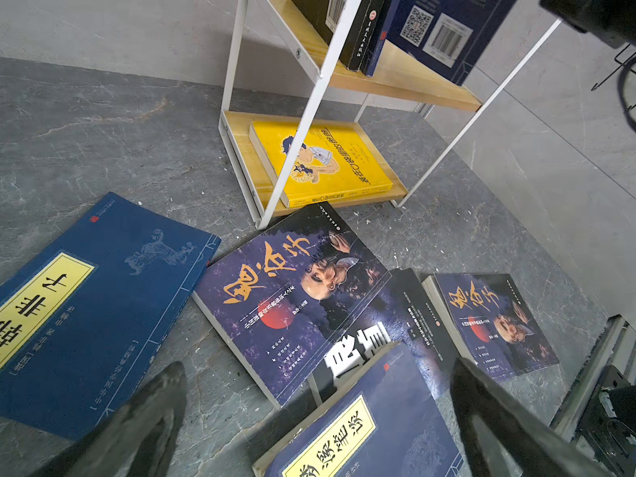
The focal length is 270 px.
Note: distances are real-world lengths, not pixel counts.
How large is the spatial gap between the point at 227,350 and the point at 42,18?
0.49 meters

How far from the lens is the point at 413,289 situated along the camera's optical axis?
0.39 metres

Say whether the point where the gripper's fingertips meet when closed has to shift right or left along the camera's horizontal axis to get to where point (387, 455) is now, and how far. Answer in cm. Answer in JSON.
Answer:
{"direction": "right", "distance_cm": 6.3}

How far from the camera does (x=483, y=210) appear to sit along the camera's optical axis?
662 millimetres

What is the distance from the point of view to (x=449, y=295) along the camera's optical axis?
40.8cm

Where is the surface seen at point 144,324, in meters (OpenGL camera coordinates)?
(-0.155, -0.071, -0.241)

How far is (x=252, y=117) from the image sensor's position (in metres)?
0.44

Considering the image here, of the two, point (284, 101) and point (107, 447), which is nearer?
point (107, 447)

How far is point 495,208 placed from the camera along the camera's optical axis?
69.5cm

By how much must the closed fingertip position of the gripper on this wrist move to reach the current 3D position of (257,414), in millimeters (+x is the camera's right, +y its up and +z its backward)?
(-56, -103, -153)

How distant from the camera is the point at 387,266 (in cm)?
41.9

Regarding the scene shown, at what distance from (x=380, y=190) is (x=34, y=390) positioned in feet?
1.44

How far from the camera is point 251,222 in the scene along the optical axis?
1.197 ft

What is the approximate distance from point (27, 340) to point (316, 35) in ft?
1.14

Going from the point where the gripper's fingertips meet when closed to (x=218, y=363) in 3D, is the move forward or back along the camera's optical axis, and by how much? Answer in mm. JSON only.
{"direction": "forward", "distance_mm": 163}

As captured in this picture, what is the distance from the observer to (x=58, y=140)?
0.32 m

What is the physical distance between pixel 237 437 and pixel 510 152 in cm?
89.2

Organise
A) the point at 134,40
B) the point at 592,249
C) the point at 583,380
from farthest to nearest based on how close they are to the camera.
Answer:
the point at 592,249 → the point at 583,380 → the point at 134,40

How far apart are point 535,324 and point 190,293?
1.788 feet

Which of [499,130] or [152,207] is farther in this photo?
[499,130]

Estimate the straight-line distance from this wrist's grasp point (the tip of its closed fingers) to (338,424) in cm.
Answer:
18.0

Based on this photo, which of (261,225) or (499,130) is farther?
(499,130)

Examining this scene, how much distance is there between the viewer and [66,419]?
19.8 centimetres

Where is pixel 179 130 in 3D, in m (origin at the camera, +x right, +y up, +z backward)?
(-0.215, 0.158, -0.410)

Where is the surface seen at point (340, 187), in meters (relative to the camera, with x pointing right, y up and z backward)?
(0.033, 0.072, -0.398)

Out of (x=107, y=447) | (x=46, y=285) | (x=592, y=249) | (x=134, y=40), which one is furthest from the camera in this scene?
(x=592, y=249)

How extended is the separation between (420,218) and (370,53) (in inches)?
14.15
